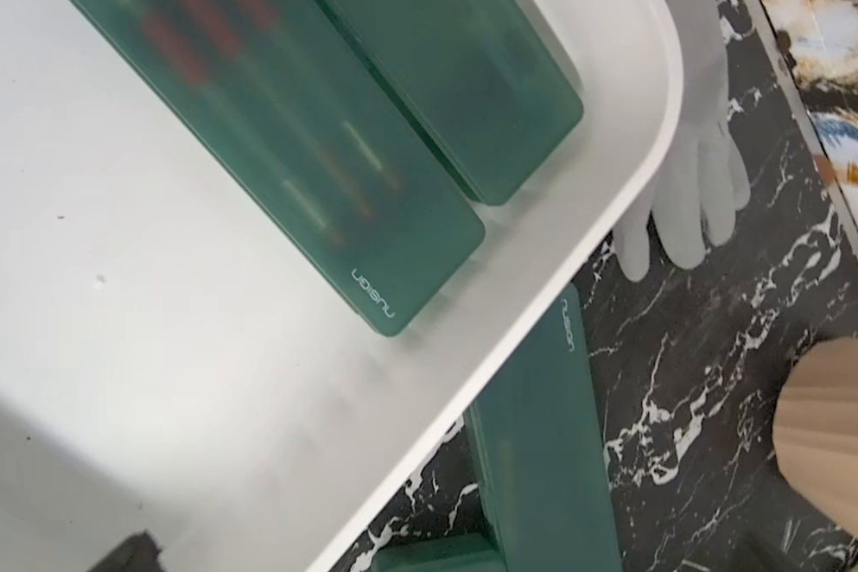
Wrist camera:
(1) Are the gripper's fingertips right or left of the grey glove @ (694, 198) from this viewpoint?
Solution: left
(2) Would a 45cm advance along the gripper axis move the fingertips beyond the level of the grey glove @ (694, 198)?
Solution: yep
